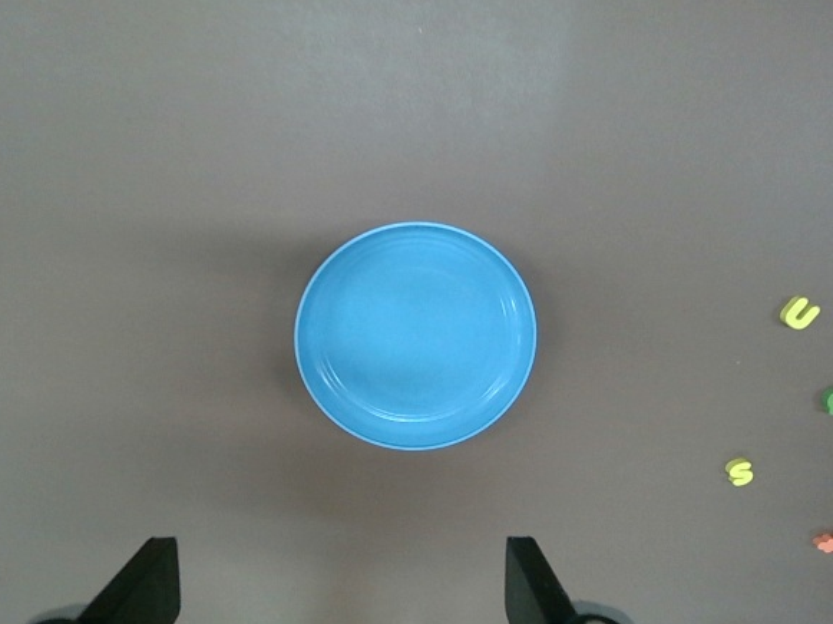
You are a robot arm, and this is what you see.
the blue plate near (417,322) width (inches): 7.7
